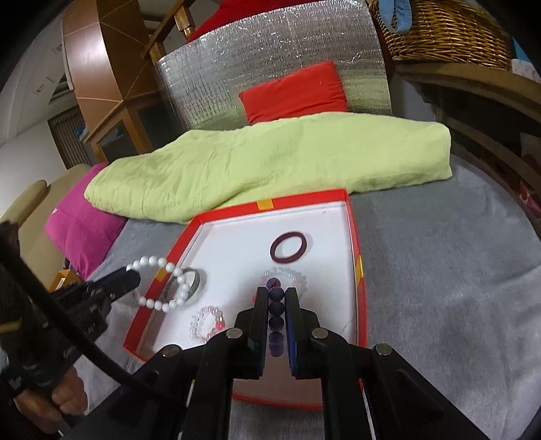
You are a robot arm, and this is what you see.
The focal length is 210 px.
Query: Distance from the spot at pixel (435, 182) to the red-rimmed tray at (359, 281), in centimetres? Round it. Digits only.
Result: 28
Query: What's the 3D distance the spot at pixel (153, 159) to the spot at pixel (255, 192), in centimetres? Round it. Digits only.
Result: 38
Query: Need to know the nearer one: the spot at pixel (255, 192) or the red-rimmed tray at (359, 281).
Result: red-rimmed tray at (359, 281)
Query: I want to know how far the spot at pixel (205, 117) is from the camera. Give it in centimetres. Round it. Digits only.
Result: 84
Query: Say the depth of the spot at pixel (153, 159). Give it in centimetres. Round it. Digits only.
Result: 50
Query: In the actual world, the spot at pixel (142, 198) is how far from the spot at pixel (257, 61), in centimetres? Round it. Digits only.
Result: 72
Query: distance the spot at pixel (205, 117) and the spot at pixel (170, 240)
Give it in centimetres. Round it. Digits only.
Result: 76
